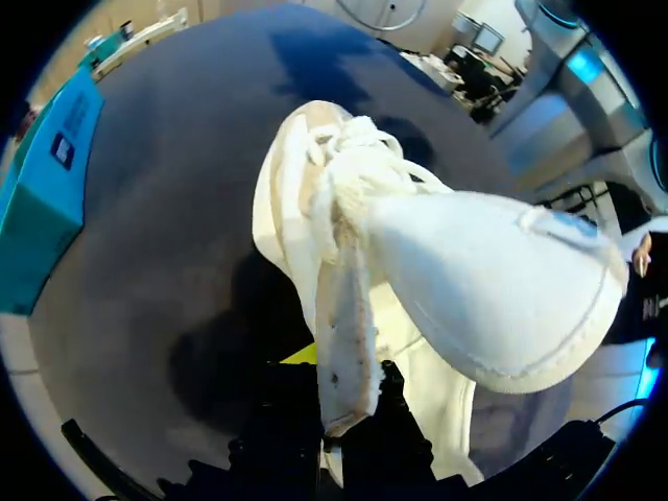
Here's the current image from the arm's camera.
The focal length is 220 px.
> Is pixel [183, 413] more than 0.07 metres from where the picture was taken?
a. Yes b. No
a
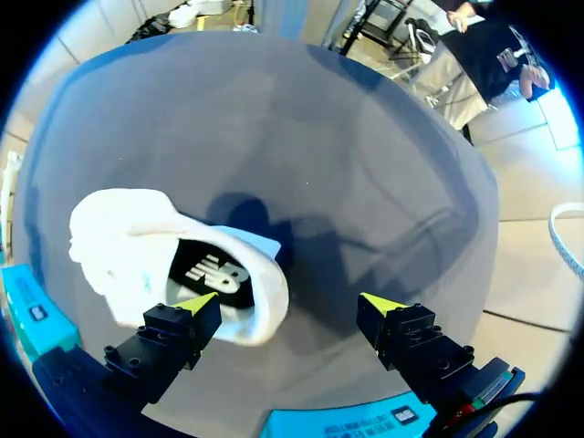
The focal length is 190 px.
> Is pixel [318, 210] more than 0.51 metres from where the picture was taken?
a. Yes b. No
b
